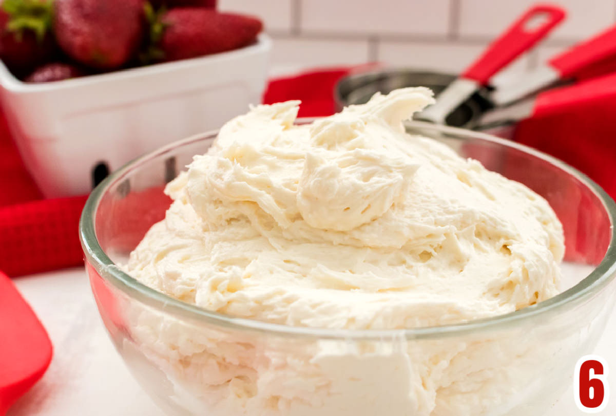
> Next: overall length of the fresh strawberry near column 199, row 32. I need it in centimetres.
5.2 cm.
> what is distance of the fresh strawberry near column 199, row 32 to the camera
I need it in centimetres.
46.6 cm.
> how far between the red handled utensil near column 495, row 58 and the fresh strawberry near column 199, row 32
I need it in centimetres.
15.7 cm.
